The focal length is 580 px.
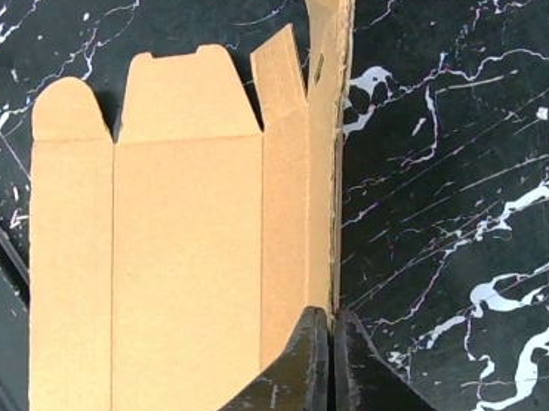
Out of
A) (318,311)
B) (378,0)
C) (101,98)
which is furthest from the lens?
(101,98)

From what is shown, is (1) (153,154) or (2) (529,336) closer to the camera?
(2) (529,336)

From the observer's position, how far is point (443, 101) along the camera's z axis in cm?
30.5

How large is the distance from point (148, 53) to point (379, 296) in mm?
186

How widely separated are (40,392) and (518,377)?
0.879 ft

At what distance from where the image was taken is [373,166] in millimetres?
312

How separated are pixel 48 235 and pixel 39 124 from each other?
0.209 feet

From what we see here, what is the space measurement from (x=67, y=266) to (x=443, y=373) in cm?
21.8

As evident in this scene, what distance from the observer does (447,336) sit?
0.301 m

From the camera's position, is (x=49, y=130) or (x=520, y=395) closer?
(x=520, y=395)

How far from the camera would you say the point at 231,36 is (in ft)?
1.084

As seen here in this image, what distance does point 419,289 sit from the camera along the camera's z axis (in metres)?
0.305

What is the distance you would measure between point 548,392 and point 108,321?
0.243 meters

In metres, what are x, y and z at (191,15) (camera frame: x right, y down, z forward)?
(-0.045, -0.105, 0.336)

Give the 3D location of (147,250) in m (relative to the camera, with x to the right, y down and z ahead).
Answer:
(-0.069, 0.025, 0.327)

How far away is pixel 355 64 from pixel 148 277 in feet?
0.531

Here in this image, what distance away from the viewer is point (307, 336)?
0.388 ft

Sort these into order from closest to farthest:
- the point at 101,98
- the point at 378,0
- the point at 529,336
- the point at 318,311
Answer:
1. the point at 318,311
2. the point at 529,336
3. the point at 378,0
4. the point at 101,98

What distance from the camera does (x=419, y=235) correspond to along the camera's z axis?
0.306 meters

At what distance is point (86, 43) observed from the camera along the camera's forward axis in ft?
1.142

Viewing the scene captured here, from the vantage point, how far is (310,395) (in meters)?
0.088

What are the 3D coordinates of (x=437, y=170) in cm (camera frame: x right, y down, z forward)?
(8.7, -1.9, 30.5)

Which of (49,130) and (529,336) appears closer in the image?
(529,336)
